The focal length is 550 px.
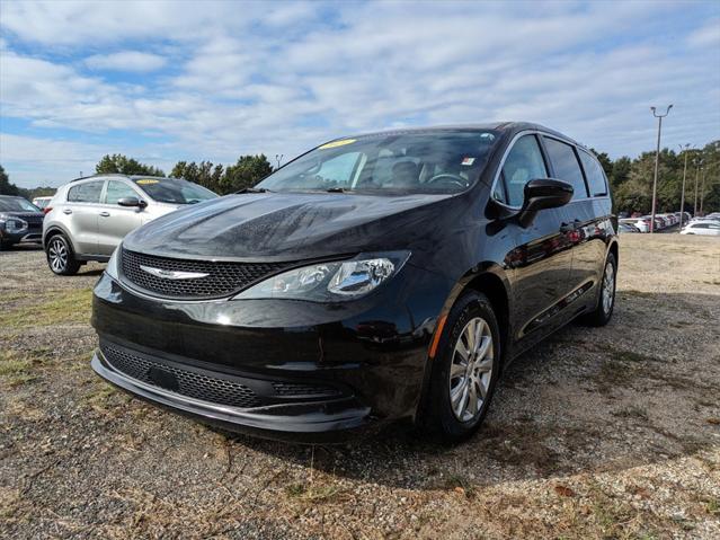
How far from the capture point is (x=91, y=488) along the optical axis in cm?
221

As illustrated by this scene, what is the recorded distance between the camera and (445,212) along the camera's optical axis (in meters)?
2.53

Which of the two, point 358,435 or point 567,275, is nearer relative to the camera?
point 358,435

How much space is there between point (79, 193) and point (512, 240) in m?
7.79

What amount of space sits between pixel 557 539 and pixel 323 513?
833 mm

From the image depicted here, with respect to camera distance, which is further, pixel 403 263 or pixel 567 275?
pixel 567 275

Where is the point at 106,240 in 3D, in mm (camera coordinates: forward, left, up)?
(8047, 3708, 428)

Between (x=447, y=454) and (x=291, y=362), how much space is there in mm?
939

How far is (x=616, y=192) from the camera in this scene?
241 ft

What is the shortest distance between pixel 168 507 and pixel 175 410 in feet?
1.21

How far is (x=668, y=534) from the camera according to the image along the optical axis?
1948 mm

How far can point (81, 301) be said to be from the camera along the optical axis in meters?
5.98

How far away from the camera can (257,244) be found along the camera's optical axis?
229 centimetres

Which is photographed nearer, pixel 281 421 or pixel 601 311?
pixel 281 421

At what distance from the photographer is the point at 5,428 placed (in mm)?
2707

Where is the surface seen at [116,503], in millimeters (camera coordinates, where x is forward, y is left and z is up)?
(2111, 934, -895)

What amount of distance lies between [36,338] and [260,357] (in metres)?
3.14

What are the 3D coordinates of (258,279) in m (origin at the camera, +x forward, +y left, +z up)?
(2.16, 0.40, -0.04)

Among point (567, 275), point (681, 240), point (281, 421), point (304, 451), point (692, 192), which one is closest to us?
point (281, 421)

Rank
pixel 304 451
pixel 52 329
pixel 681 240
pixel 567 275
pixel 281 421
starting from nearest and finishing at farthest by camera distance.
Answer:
pixel 281 421
pixel 304 451
pixel 567 275
pixel 52 329
pixel 681 240

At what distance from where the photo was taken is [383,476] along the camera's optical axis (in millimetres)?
2328

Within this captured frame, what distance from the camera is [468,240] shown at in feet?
8.39

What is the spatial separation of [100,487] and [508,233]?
2.25 m
